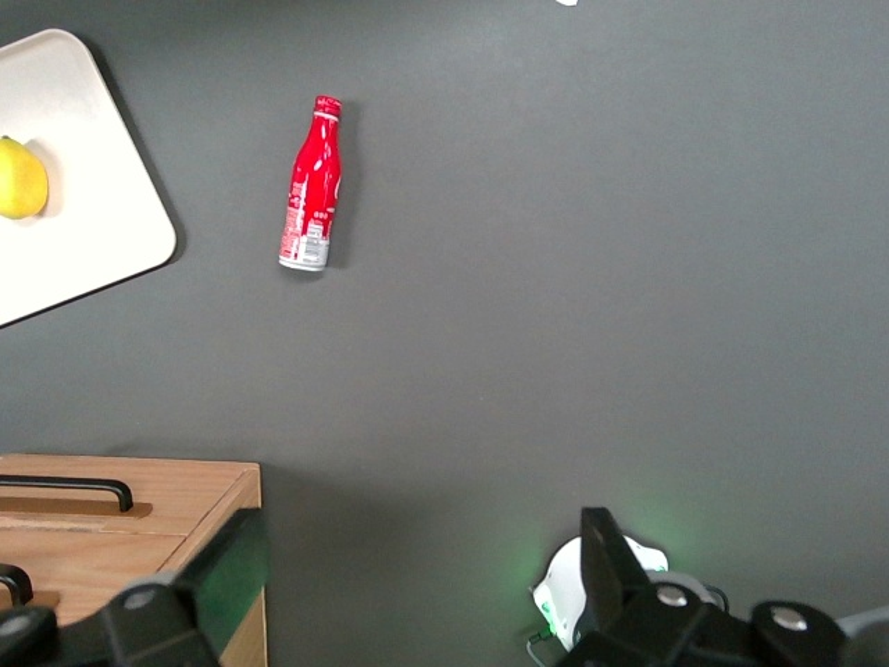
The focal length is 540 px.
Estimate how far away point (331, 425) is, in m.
0.67
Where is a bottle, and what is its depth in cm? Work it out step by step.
Pixel: (313, 181)
Opposite edges: (301, 269), (329, 97)
Apparent size = √((329 − 301)² + (269 − 97)²) = 174 px
Real size ≈ 18.5 cm
Depth = focal length × real size / apparent size = 540 × 18.5 / 174 = 57.4 cm
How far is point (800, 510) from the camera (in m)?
0.71
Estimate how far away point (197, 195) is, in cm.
61.6
